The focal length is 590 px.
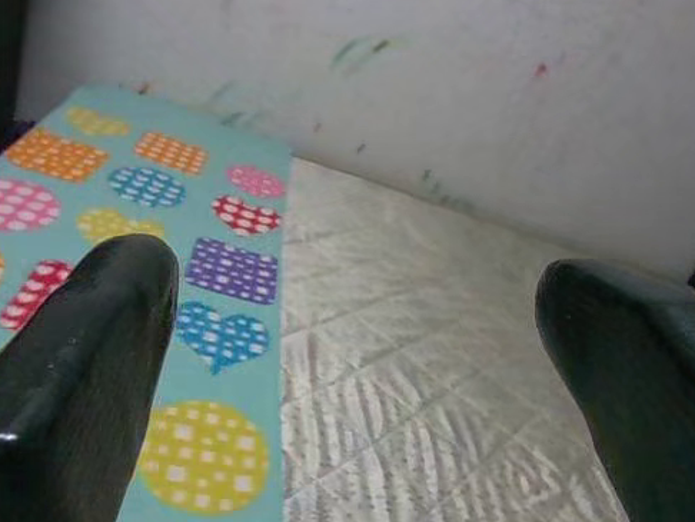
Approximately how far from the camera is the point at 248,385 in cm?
65.2

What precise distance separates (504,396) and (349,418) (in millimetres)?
269

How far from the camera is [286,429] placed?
619 mm

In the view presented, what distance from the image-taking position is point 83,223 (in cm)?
77.9

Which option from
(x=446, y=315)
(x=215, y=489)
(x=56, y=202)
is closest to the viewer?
(x=215, y=489)

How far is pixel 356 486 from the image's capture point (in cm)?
59.1

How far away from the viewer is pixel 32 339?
64 millimetres

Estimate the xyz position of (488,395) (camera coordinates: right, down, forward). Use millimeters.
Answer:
(194, 185, 821)

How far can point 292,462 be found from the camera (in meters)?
0.585

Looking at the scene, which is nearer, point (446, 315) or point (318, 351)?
point (318, 351)

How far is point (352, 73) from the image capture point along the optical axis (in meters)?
1.282

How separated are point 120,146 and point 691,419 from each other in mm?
1052

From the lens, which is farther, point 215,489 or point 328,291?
point 328,291

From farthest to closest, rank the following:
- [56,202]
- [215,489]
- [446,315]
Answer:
[446,315]
[56,202]
[215,489]

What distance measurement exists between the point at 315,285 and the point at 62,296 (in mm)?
813

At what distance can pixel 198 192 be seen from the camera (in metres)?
0.984

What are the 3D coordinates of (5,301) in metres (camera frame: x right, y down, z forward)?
(-0.368, 0.043, 0.613)

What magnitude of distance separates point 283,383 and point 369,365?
0.139 meters

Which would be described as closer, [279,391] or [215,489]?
[215,489]

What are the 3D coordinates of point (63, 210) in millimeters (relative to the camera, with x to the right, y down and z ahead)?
(-391, -69, 782)

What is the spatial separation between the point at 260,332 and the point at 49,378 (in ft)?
2.265

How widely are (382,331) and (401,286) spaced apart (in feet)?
0.518

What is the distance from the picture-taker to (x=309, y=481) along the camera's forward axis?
576mm
